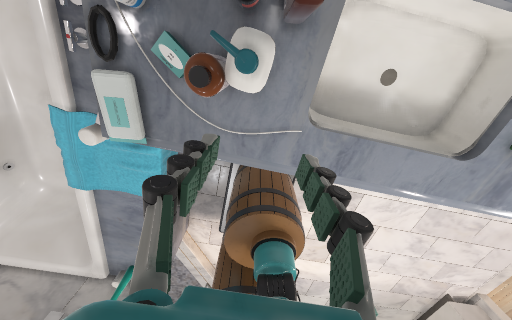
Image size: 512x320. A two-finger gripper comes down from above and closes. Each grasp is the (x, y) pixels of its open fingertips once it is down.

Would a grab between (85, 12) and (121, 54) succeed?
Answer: Yes

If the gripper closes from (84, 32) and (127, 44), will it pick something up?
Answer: Yes

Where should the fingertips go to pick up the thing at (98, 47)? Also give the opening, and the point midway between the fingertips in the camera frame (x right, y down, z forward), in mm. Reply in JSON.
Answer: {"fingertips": [[86, 30], [124, 39]], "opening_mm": 76, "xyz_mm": [-316, -263, 402]}

